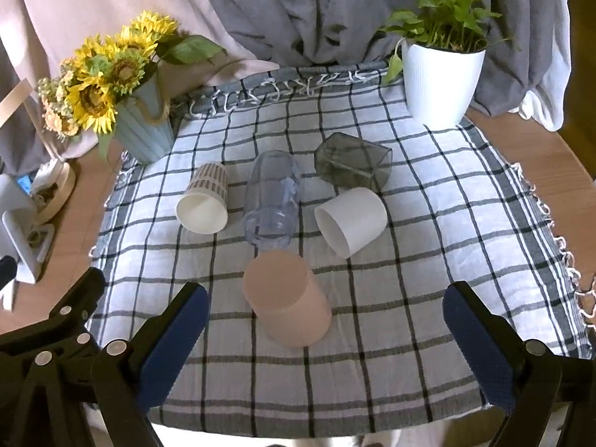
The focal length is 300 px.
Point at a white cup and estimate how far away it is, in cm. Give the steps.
Pixel: (351, 220)
Opposite edges: (339, 195), (366, 244)
Apparent span = sqrt((366 - 339)**2 + (244 - 195)**2) = 56 px
Real span ~ 6.2 cm
Depth = focal length * real span / apparent span = 300 * 6.2 / 56 = 33.2 cm
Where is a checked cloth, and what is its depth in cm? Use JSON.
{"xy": [465, 215], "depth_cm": 37.0}
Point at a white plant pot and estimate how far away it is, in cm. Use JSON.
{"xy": [440, 80], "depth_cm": 40.6}
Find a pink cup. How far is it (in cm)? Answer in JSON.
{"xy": [281, 290], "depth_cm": 22.7}
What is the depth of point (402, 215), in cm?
38.4
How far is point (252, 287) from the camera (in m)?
0.231
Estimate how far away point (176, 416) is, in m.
0.240
